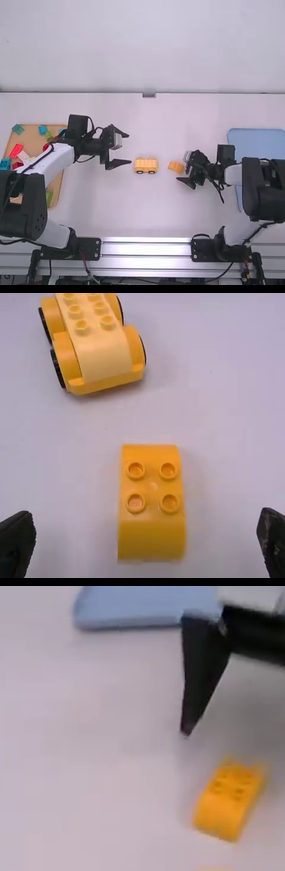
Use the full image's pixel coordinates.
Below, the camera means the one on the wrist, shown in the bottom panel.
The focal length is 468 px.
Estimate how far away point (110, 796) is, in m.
0.34
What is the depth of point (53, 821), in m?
0.34
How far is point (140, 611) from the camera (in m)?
0.52
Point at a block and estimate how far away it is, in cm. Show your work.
Position in the image: (229, 798)
Opposite edges: (206, 784), (251, 808)
Size in pixels = √((251 - 206)² + (808 - 784)²) = 51 px
Real size ≈ 3.4 cm
Depth = focal length · real size / size in pixels = 468 · 3.4 / 51 = 31.2 cm
